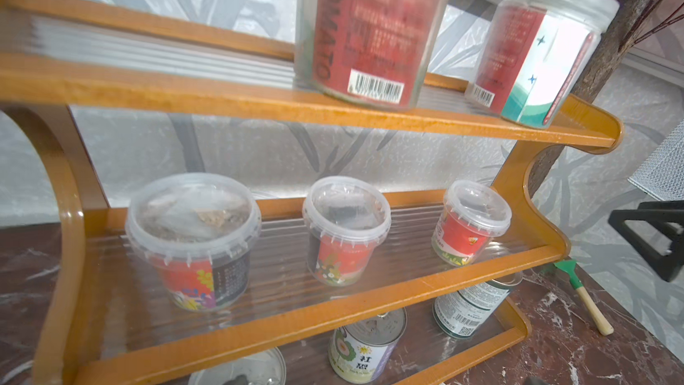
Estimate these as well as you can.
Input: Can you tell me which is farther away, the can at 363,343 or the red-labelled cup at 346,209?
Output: can
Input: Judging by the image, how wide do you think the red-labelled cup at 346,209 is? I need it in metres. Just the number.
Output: 0.059
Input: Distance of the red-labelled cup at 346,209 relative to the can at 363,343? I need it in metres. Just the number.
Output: 0.129
